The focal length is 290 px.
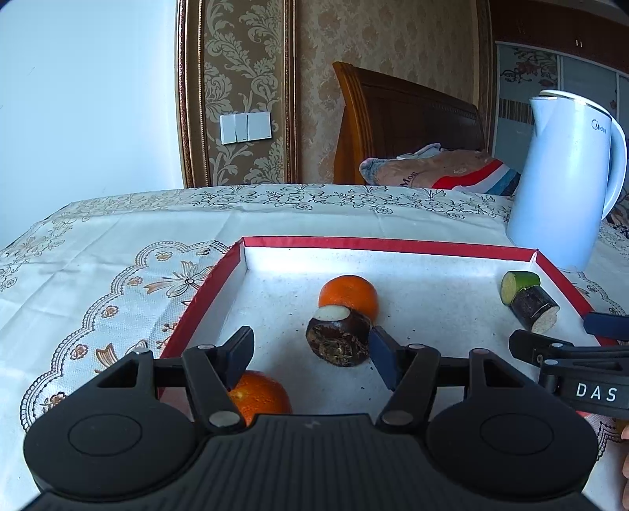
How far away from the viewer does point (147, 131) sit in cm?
66.3

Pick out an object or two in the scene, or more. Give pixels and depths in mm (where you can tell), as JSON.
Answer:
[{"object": "dark round water chestnut", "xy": [339, 337]}, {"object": "red-edged tray", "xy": [393, 244], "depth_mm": 266}]

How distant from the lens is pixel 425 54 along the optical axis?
137.3 centimetres

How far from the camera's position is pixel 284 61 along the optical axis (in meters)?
0.806

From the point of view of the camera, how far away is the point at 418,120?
1340 millimetres

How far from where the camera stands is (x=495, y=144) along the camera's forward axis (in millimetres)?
2831

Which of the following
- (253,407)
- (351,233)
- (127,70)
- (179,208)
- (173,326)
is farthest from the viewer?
(127,70)

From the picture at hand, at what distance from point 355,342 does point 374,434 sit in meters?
0.112

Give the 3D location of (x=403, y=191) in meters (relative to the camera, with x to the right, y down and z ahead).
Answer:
(0.174, -0.134, 0.532)

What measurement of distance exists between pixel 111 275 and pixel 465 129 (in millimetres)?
2314

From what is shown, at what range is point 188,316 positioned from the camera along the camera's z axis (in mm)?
178

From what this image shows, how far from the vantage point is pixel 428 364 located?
3.30 inches

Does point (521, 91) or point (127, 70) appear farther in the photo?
point (521, 91)

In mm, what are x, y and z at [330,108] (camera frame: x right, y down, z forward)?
(75, -616, 1072)

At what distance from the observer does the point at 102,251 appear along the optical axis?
1.041 ft

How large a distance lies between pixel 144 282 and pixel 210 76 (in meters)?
0.692

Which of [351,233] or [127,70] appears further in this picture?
[127,70]

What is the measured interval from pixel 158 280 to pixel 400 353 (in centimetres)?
24.9
